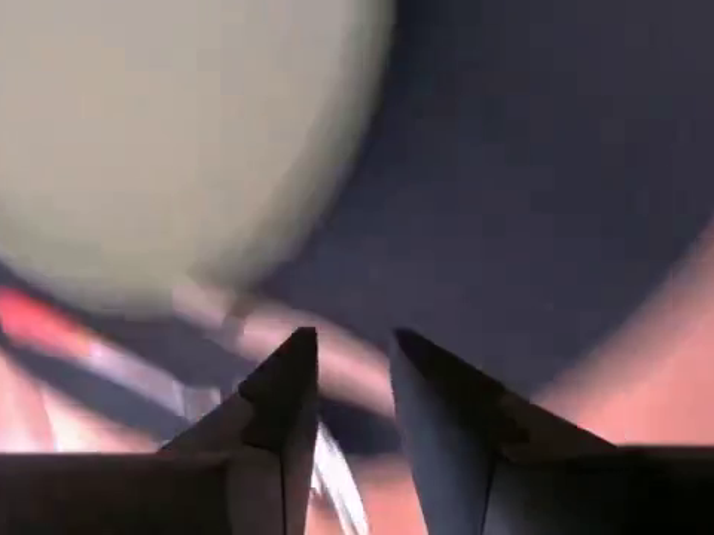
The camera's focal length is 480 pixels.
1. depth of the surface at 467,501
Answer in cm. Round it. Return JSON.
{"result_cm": 7}
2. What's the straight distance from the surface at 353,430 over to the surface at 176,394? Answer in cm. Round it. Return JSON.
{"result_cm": 8}
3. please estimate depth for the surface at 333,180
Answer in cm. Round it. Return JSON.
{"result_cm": 16}
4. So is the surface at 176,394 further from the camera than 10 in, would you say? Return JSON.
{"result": false}
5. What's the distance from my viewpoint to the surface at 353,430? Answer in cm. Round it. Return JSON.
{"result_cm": 19}
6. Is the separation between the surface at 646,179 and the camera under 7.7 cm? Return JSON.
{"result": false}
